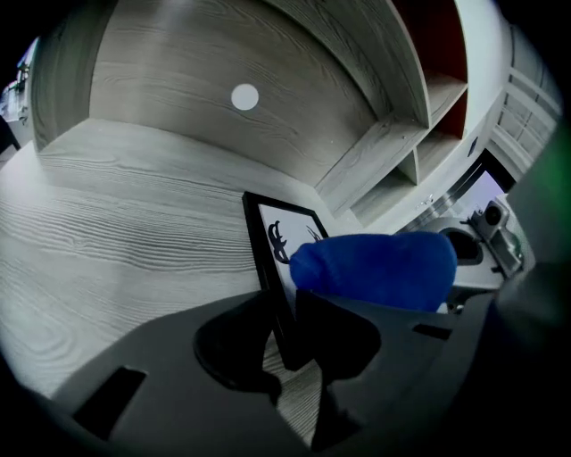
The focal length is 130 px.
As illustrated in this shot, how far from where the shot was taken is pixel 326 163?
366 millimetres

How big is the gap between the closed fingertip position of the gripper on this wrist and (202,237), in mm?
97

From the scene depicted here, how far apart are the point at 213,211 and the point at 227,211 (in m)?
0.017

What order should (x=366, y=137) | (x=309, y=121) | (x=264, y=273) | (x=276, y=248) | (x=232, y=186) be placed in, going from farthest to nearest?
1. (x=366, y=137)
2. (x=309, y=121)
3. (x=232, y=186)
4. (x=276, y=248)
5. (x=264, y=273)

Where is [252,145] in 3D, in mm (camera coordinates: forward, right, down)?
(269, -72, -181)

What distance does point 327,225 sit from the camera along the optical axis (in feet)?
1.004

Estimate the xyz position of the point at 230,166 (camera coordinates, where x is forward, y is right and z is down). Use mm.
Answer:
(221, -99, -110)

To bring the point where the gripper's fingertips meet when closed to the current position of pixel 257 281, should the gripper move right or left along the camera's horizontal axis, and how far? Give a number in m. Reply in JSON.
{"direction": "left", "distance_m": 0.035}

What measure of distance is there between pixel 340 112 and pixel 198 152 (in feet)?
1.037

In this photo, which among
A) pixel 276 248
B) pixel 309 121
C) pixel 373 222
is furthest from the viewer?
pixel 373 222

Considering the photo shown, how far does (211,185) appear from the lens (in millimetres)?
166

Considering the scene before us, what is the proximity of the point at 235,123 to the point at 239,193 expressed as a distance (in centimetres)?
16.1

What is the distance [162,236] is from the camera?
0.306 feet

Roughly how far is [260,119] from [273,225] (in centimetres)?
22.5

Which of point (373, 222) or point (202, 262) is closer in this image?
point (202, 262)

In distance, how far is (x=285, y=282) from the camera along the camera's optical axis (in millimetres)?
132

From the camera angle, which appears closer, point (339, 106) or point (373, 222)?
point (339, 106)

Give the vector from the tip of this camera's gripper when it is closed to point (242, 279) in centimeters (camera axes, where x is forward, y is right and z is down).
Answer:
(0.6, -4.8, -0.5)

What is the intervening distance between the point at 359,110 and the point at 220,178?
0.355 metres

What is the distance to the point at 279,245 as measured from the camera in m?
0.159

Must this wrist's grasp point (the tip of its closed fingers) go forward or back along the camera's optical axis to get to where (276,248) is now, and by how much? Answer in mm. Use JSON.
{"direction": "forward", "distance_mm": 43}

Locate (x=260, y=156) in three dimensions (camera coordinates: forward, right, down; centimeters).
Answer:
(29.5, -6.0, -16.8)

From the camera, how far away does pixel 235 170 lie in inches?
8.82

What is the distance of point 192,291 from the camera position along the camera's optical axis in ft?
0.280

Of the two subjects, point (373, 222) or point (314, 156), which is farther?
point (373, 222)

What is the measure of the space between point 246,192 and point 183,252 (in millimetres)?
112

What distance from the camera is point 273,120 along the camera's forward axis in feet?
0.772
